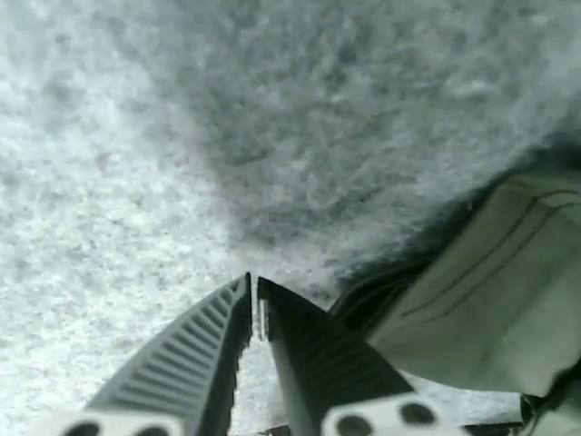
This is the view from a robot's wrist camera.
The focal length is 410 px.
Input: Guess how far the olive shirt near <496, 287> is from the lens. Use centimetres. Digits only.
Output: 16
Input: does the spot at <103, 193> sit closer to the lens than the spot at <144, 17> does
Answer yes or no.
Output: No
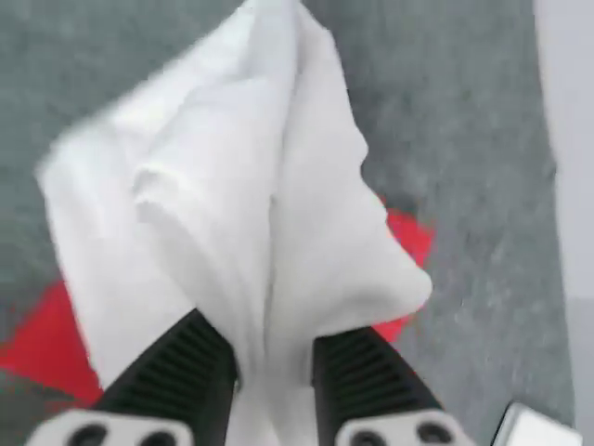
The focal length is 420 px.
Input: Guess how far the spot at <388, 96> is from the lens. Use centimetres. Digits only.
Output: 24
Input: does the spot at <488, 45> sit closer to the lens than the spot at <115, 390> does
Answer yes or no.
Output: No
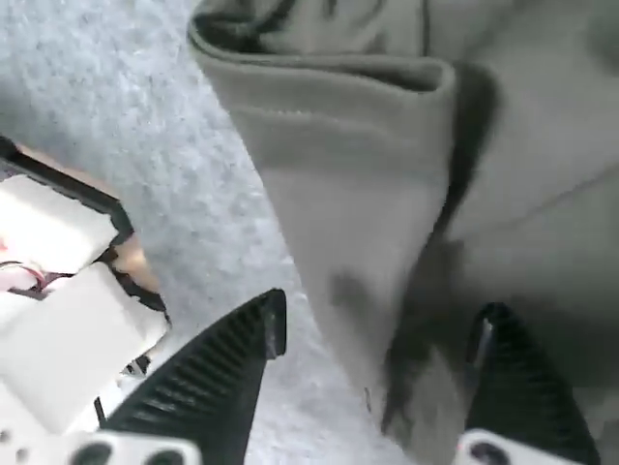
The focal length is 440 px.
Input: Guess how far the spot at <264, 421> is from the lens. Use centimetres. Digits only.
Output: 24
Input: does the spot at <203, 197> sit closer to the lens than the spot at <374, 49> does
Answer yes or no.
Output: No
